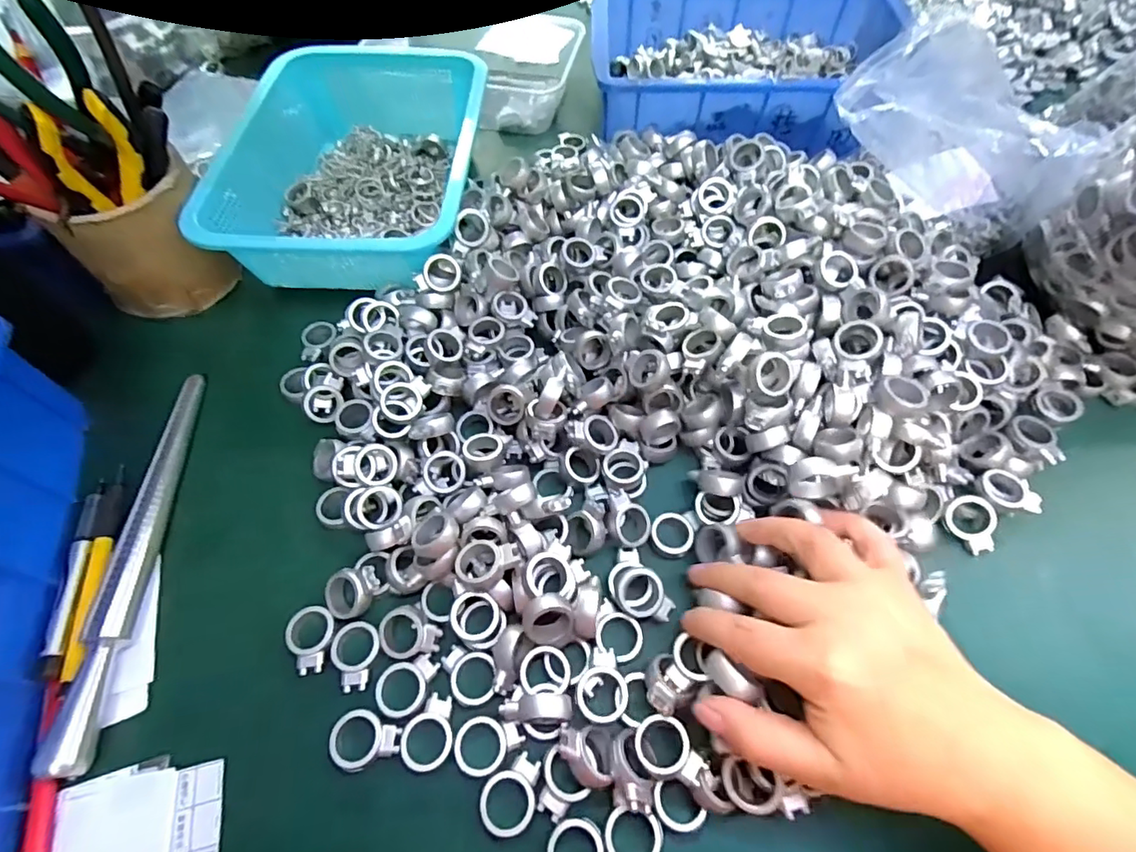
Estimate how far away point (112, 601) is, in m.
0.311
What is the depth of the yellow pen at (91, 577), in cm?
31.2
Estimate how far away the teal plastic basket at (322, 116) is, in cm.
45.5
